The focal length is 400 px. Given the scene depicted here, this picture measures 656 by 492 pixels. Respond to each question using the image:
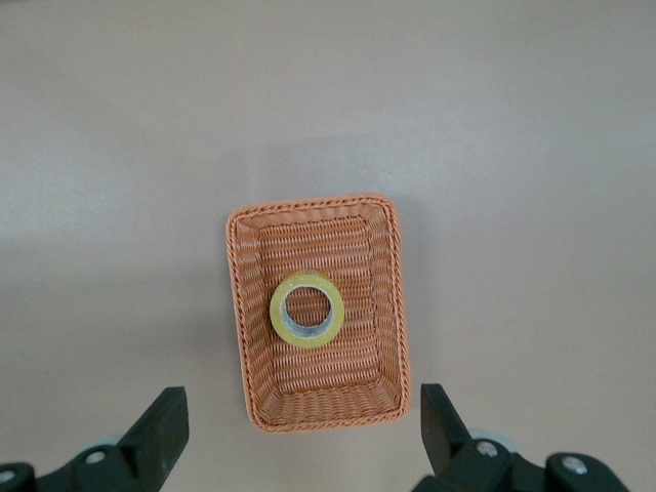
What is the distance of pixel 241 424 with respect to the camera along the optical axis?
2.136 ft

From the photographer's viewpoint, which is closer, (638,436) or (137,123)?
(137,123)

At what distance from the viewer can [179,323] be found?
0.64 metres

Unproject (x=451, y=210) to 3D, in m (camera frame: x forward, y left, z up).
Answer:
(0.617, -0.188, 0.058)

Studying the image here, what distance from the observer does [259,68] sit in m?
0.60

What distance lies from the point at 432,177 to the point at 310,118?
8.19 inches

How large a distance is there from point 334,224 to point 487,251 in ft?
0.80

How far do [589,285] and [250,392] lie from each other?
0.56 meters

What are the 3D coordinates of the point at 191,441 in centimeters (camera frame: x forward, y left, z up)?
(65.3, 23.1, -32.1)

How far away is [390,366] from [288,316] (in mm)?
176

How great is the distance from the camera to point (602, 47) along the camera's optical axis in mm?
591

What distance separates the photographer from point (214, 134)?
60.6 cm

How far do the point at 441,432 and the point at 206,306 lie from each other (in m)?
0.56

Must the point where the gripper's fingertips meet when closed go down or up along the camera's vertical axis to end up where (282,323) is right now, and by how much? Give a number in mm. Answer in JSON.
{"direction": "down", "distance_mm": 53}

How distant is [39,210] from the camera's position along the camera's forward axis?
61.8 cm

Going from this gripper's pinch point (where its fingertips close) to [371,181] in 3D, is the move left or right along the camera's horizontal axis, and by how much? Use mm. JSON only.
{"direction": "right", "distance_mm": 74}

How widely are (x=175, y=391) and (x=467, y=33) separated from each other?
63.9 centimetres

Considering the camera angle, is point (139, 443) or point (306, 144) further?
point (306, 144)

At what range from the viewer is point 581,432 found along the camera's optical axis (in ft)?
2.14

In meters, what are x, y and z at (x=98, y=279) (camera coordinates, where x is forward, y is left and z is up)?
(0.628, 0.369, -0.051)

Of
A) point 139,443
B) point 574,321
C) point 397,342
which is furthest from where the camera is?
point 574,321

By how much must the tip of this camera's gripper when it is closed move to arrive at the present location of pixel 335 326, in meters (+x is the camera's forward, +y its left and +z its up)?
(0.428, -0.019, -0.058)

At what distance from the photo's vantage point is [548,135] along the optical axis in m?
0.60

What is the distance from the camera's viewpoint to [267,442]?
2.147ft

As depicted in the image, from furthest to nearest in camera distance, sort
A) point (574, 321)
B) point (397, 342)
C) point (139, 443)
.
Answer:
1. point (574, 321)
2. point (397, 342)
3. point (139, 443)

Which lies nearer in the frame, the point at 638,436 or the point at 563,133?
the point at 563,133

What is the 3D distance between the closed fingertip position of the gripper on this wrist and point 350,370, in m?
0.50
